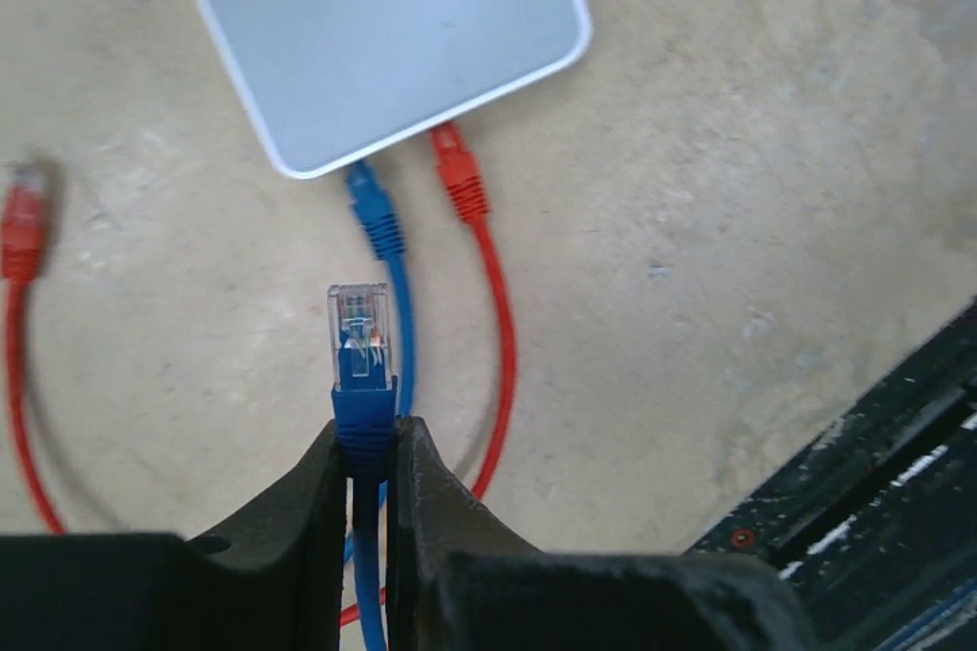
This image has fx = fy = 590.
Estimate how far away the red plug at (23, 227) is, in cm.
20.6
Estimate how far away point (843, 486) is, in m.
0.24
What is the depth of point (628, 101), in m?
0.20
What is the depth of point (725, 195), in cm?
20.3
